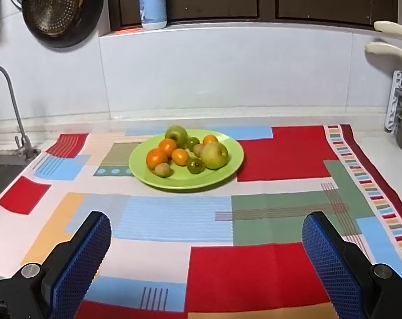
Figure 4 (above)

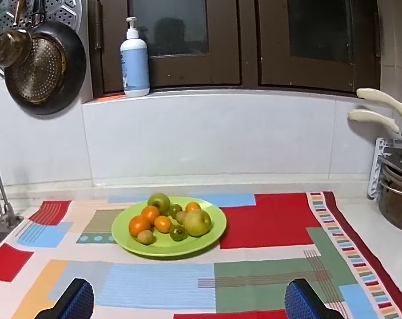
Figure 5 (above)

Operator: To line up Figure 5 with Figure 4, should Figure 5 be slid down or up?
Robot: up
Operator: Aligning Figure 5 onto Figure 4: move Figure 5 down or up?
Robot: up
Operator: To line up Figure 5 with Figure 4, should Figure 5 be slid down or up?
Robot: up
